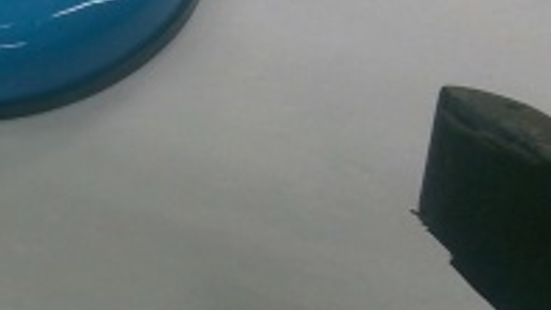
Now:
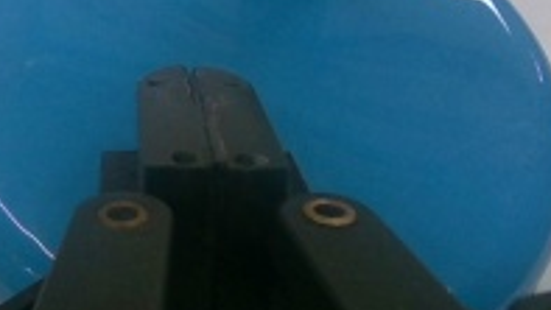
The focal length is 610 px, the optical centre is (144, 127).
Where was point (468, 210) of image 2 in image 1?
out of view
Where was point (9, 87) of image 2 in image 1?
out of view
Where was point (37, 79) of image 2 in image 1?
out of view
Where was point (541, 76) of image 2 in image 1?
out of view
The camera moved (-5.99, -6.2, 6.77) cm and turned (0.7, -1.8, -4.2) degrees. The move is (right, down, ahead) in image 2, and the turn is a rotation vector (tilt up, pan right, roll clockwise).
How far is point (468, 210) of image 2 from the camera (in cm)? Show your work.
In image 1: out of view, so can't triangulate
Depth by eye ≈ 11.1 cm
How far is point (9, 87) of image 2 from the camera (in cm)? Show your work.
In image 1: out of view, so can't triangulate
Depth by eye ≈ 12.7 cm
